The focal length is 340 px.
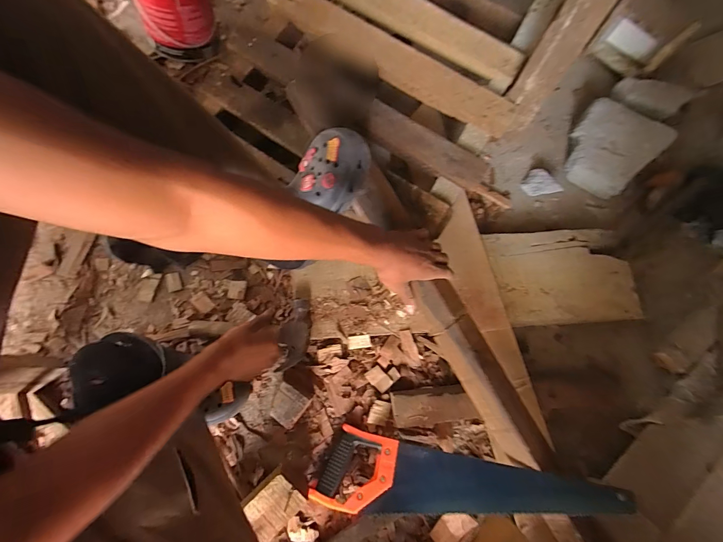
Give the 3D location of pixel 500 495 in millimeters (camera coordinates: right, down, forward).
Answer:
(191, 310, 468)

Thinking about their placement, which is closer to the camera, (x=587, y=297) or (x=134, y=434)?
(x=134, y=434)

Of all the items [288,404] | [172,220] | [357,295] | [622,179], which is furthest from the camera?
[622,179]

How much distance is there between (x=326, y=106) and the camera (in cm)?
60.7

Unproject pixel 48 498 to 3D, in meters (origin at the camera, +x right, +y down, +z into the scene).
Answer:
(-0.244, 0.177, 0.265)

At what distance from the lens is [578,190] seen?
0.77 metres

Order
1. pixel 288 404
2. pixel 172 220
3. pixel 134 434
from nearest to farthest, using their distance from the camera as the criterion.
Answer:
pixel 172 220 < pixel 134 434 < pixel 288 404

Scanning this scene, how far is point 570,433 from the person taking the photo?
2.001 ft

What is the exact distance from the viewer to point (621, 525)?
539 millimetres

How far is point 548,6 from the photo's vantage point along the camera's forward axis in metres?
0.62

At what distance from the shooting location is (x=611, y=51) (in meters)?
0.87

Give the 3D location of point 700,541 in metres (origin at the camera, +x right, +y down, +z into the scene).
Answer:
(0.532, 0.426, 0.534)

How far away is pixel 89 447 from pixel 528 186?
82.9 cm

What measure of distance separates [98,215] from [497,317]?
593 millimetres

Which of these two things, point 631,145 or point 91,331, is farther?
point 631,145

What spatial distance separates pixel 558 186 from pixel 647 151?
7.77 inches

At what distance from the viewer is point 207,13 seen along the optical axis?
73.6 centimetres

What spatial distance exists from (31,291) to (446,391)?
0.78m

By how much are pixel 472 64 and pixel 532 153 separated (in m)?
0.27

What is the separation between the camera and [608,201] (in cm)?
76.5

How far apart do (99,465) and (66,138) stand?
0.28 meters

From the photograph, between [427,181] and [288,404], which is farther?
[427,181]

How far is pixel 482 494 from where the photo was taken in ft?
1.56
